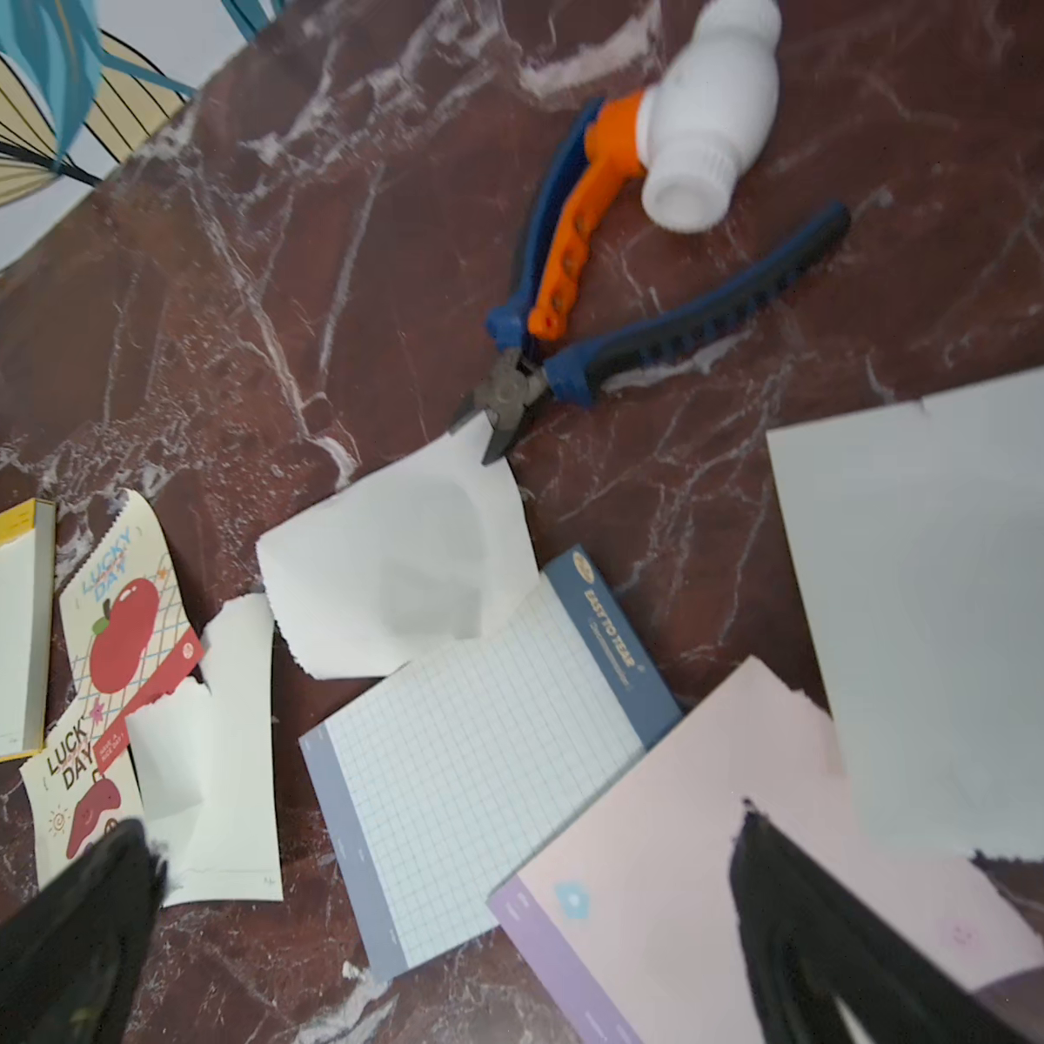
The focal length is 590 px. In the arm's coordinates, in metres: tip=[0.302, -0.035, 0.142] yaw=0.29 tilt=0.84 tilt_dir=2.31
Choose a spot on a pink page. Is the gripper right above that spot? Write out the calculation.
Pink page: at (617, 911)
Spot straight below the gripper: (595, 766)
Offset right in the image ≈ 0.004 m
Offset up in the image ≈ -0.041 m
Image right, in the arm's axes = (cos(yaw), sin(yaw)) = (cos(0.29), sin(0.29)) = (0.958, 0.286)
Image up, in the arm's axes = (-sin(yaw), cos(yaw)) = (-0.286, 0.958)
Move = offset right * image right + offset up * image up = 0.004 * (0.958, 0.286) + (-0.041) * (-0.286, 0.958) = (0.016, -0.038) m
Target = tip + move = (0.302, -0.035) + (0.016, -0.038) = (0.318, -0.073) m
Length of the move = sqrt(0.016^2 + (-0.038)^2) = 0.041 m
Lined up (within 0.02 m)? 0.041 >= 0.02, so no
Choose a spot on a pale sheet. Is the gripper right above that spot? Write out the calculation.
Pale sheet: at (1040, 639)
Spot straight below the gripper: (595, 766)
Offset right in the image ≈ 0.125 m
Offset up in the image ≈ 0.037 m
Image right, in the arm's axes = (cos(yaw), sin(yaw)) = (cos(0.29), sin(0.29)) = (0.958, 0.286)
Image up, in the arm's axes = (-sin(yaw), cos(yaw)) = (-0.286, 0.958)
Move = offset right * image right + offset up * image up = 0.125 * (0.958, 0.286) + 0.037 * (-0.286, 0.958) = (0.109, 0.071) m
Target = tip + move = (0.302, -0.035) + (0.109, 0.071) = (0.411, 0.036) m
Length of the move = sqrt(0.109^2 + 0.071^2) = 0.130 m
Lined up (within 0.02 m)? 0.130 >= 0.02, so no
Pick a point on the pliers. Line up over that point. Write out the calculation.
Pliers: at (582, 183)
Spot straight below the gripper: (595, 766)
Offset right in the image ≈ 0.010 m, ignoring height (the point only appears left of the landing spot because of the viewpoint)
Offset up in the image ≈ 0.209 m
Image right, in the arm's axes = (cos(yaw), sin(yaw)) = (cos(0.29), sin(0.29)) = (0.958, 0.286)
Image up, in the arm's axes = (-sin(yaw), cos(yaw)) = (-0.286, 0.958)
Move = offset right * image right + offset up * image up = 0.010 * (0.958, 0.286) + 0.209 * (-0.286, 0.958) = (-0.050, 0.203) m
Target = tip + move = (0.302, -0.035) + (-0.050, 0.203) = (0.252, 0.168) m
Length of the move = sqrt((-0.050)^2 + 0.203^2) = 0.209 m
Lined up before the move (within 0.02 m)? 0.209 >= 0.02, so no
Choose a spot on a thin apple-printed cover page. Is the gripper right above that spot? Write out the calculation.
Thin apple-printed cover page: at (130, 639)
Spot straight below the gripper: (595, 766)
Offset right in the image ≈ -0.249 m
Offset up in the image ≈ 0.045 m
Image right, in the arm's axes = (cos(yaw), sin(yaw)) = (cos(0.29), sin(0.29)) = (0.958, 0.286)
Image up, in the arm's axes = (-sin(yaw), cos(yaw)) = (-0.286, 0.958)
Move = offset right * image right + offset up * image up = -0.249 * (0.958, 0.286) + 0.045 * (-0.286, 0.958) = (-0.251, -0.028) m
Target = tip + move = (0.302, -0.035) + (-0.251, -0.028) = (0.051, -0.063) m
Length of the move = sqrt((-0.251)^2 + (-0.028)^2) = 0.253 m
Lined up (within 0.02 m)? 0.253 >= 0.02, so no
